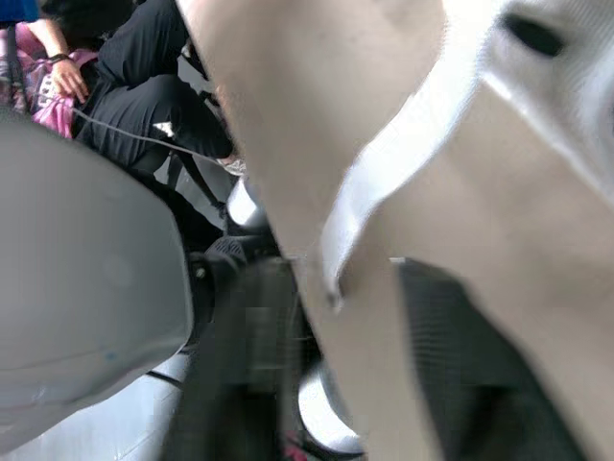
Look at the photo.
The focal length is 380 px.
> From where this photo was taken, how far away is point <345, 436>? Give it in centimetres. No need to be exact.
The depth is 28 centimetres.
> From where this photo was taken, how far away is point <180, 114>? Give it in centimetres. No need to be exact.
The depth is 96 centimetres.
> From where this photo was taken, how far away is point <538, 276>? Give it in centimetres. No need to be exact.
The depth is 13 centimetres.
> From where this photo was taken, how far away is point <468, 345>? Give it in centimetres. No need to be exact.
The depth is 7 centimetres.
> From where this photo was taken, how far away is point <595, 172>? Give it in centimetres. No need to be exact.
The depth is 13 centimetres.
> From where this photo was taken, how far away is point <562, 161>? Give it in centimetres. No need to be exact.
The depth is 13 centimetres.
